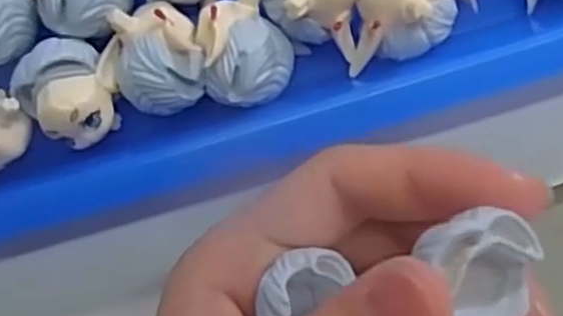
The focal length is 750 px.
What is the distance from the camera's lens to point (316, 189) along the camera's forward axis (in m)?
0.161

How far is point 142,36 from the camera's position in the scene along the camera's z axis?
18.4cm

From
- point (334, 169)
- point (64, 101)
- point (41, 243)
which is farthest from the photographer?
point (41, 243)

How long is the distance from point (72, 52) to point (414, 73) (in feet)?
0.287

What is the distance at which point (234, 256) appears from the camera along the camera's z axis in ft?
0.527

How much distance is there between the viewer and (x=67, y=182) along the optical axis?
20.3 centimetres

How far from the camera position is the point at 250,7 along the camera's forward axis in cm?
18.9

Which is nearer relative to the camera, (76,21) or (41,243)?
(76,21)

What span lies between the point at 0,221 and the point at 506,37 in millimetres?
143

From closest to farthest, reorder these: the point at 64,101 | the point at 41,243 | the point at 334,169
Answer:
the point at 334,169 < the point at 64,101 < the point at 41,243

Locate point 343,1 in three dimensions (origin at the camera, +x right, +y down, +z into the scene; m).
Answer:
(0.015, -0.038, 0.182)

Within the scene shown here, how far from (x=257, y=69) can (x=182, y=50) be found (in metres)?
0.019

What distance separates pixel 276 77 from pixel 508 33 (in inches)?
2.50

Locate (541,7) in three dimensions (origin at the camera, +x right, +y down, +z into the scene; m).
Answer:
(0.068, -0.040, 0.202)

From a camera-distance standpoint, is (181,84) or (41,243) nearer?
(181,84)

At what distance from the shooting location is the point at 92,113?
0.187m

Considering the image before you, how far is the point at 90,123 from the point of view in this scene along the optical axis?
7.39 inches

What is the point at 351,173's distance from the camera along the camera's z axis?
0.518 feet

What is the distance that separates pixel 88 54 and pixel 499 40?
4.21 inches

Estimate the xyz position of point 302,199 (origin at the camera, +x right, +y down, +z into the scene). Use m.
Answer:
(0.004, 0.009, 0.162)

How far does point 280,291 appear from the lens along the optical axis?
14.9 centimetres

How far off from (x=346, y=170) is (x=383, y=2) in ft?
0.155

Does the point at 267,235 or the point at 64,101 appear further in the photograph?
the point at 64,101
